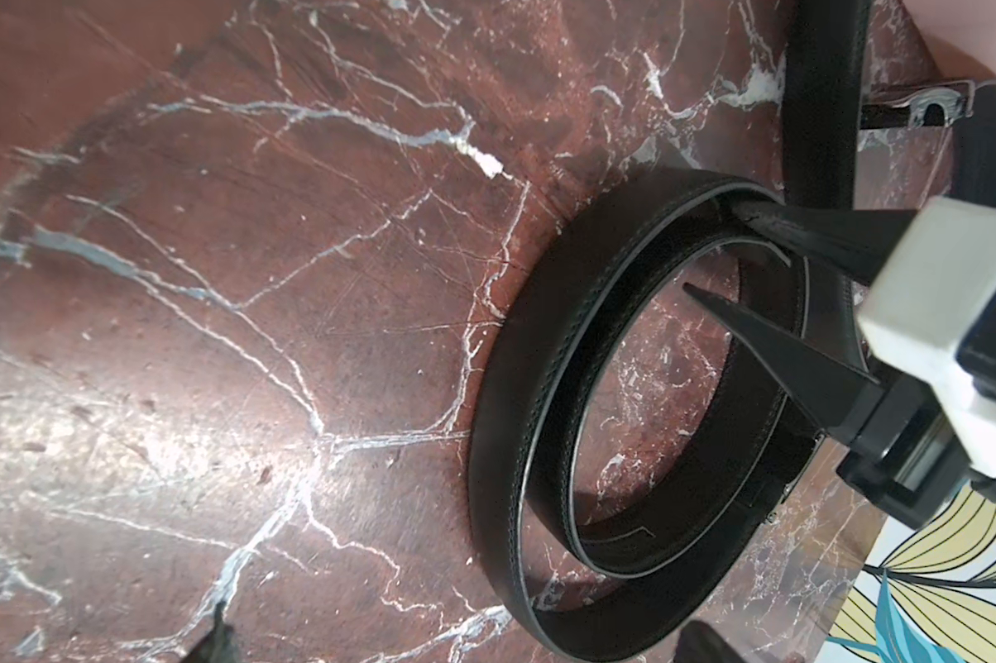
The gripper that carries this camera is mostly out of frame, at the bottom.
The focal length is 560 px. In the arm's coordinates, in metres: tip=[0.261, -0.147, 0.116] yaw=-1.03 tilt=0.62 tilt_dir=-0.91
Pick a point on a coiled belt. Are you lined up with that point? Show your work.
Coiled belt: at (507, 439)
Spot straight below the gripper: (269, 397)
Gap right in the picture: about 0.076 m
Gap up in the picture: about -0.029 m
Picture right, in the arm's axes = (cos(yaw), sin(yaw)) = (cos(-1.03), sin(-1.03)) = (0.515, -0.857)
Picture up, in the arm's axes = (-sin(yaw), cos(yaw)) = (0.857, 0.515)
Move = gap right * picture right + gap up * picture up = 0.076 * (0.515, -0.857) + (-0.029) * (0.857, 0.515) = (0.014, -0.080) m
New position = tip + move = (0.261, -0.147) + (0.014, -0.080) = (0.275, -0.227) m
Length of the move = sqrt(0.014^2 + (-0.080)^2) = 0.081 m
Lined up (within 0.02 m)? 0.081 >= 0.02, so no
